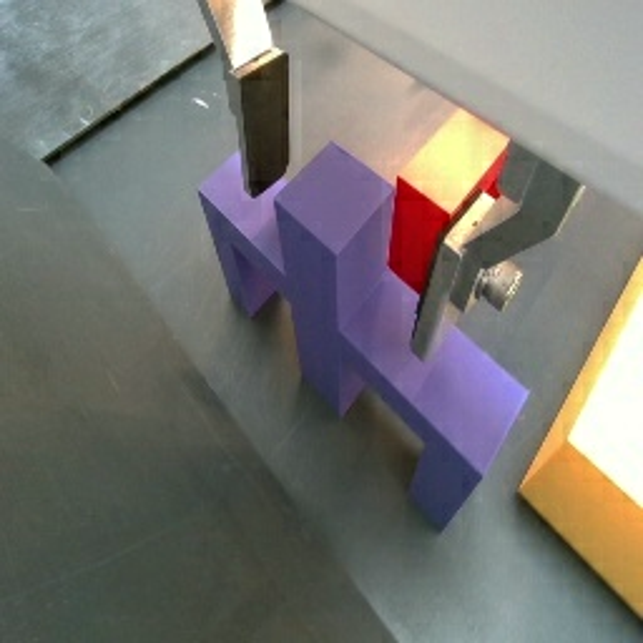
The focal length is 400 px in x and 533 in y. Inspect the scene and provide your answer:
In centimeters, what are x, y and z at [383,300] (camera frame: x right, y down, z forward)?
(2.7, -0.7, 15.7)

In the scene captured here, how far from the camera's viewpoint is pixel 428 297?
0.413 feet

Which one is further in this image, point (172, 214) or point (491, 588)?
point (172, 214)

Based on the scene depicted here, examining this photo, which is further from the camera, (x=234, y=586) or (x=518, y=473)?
(x=518, y=473)

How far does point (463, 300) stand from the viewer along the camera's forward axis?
0.12m

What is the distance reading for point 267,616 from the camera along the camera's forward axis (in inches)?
5.19

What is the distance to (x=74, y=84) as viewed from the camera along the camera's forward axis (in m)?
0.31

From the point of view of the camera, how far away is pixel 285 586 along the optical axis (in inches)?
5.69

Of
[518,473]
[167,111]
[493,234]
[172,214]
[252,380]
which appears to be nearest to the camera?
[493,234]

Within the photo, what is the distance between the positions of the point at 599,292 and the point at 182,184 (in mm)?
282

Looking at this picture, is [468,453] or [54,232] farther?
[54,232]

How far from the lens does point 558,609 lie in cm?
16.6

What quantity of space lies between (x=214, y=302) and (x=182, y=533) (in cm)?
12.8

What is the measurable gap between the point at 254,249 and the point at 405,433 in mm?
103

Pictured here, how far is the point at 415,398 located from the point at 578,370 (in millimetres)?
130

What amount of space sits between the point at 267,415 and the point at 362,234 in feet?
0.35

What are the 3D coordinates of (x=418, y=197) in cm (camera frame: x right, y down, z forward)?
(4.9, -4.4, 18.3)

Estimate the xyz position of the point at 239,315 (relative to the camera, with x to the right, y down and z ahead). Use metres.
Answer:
(-0.045, -0.004, 0.240)

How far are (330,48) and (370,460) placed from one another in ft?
0.95

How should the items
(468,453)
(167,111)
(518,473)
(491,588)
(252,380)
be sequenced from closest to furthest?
(468,453) → (491,588) → (518,473) → (252,380) → (167,111)

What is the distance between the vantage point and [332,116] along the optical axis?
0.32 m

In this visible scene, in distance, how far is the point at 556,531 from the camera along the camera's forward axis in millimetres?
174

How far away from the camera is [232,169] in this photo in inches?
7.64
